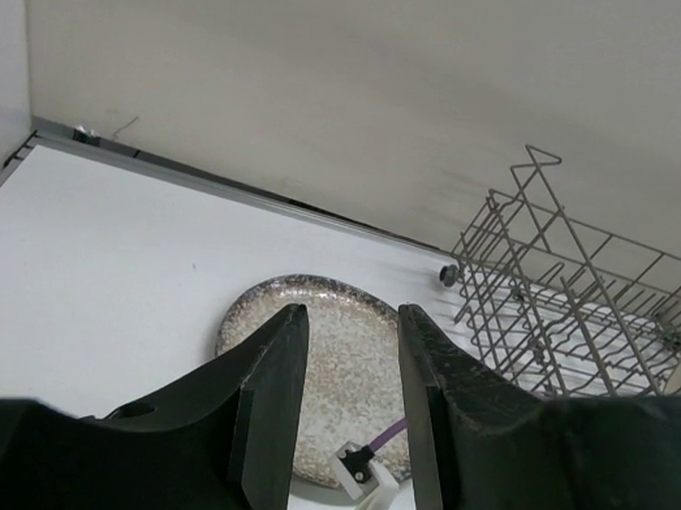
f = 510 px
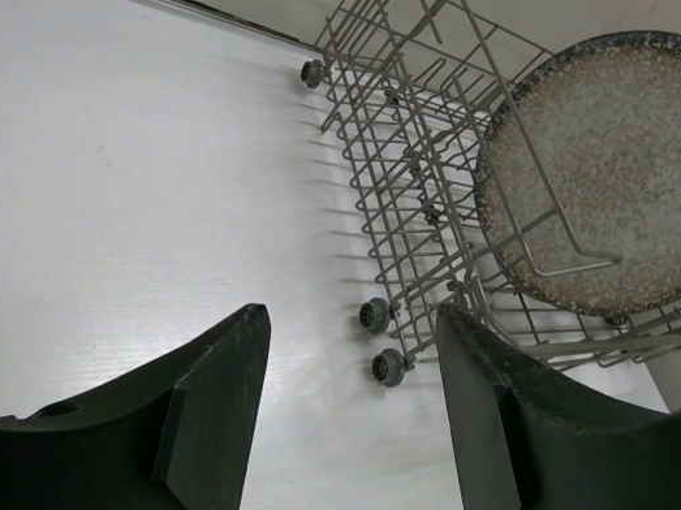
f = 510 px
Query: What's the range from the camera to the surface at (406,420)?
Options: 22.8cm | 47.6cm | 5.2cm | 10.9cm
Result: 47.6cm
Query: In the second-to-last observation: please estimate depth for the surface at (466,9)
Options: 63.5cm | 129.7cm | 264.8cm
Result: 63.5cm
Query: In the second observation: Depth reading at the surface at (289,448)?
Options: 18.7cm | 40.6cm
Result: 40.6cm
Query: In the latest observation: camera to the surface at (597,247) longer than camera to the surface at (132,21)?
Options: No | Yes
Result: No
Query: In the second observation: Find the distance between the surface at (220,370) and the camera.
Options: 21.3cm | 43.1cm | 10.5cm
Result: 10.5cm
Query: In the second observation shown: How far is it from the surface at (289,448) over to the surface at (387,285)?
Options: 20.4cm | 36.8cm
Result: 20.4cm
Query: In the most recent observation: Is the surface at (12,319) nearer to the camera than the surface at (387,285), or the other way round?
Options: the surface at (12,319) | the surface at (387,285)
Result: the surface at (12,319)
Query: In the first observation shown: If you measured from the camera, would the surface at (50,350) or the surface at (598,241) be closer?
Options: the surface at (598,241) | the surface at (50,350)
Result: the surface at (50,350)
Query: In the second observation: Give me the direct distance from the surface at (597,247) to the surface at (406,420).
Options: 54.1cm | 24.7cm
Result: 24.7cm
